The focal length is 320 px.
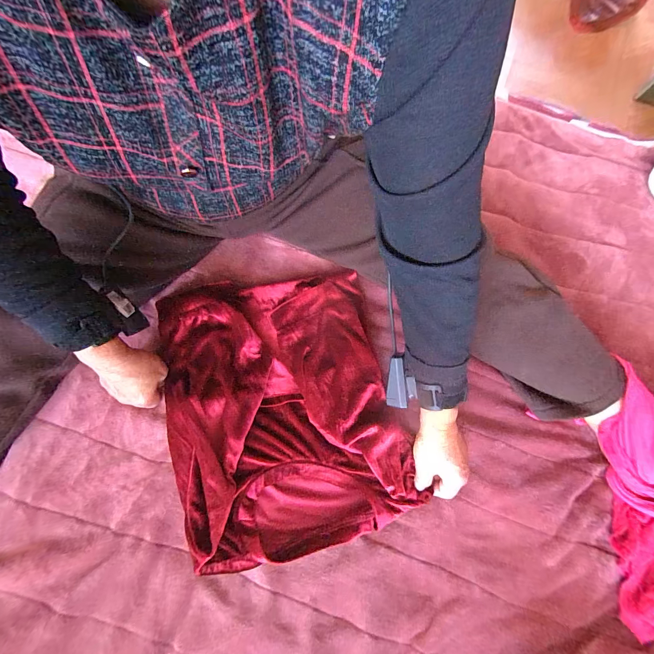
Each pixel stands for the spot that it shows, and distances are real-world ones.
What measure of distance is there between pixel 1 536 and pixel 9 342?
0.899ft

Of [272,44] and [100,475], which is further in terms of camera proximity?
[100,475]

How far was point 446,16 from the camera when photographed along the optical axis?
0.503 ft

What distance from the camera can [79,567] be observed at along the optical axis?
415 millimetres

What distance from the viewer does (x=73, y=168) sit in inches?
10.79

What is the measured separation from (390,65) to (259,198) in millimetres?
255

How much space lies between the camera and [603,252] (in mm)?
544

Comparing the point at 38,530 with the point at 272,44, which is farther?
the point at 38,530

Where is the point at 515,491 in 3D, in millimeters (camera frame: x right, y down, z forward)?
(267, 233, 449)

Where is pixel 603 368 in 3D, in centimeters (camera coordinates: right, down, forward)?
(38.3, 5.8, 43.8)

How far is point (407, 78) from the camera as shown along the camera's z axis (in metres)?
0.178

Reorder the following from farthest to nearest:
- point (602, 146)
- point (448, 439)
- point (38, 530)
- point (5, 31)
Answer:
point (602, 146), point (38, 530), point (448, 439), point (5, 31)

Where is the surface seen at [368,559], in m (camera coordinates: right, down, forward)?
(0.057, 0.316, 0.430)

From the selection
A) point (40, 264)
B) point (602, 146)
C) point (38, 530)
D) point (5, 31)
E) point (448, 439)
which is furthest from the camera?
point (602, 146)

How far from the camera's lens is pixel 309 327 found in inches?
19.48

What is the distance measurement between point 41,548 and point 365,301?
56.8cm

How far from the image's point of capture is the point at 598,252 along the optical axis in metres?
0.546

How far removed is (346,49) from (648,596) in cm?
67.5

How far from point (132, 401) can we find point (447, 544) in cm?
47.7

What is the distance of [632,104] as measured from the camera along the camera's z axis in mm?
1512

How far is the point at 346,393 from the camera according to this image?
0.458 m

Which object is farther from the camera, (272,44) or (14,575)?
(14,575)

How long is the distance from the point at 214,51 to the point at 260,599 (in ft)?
1.846
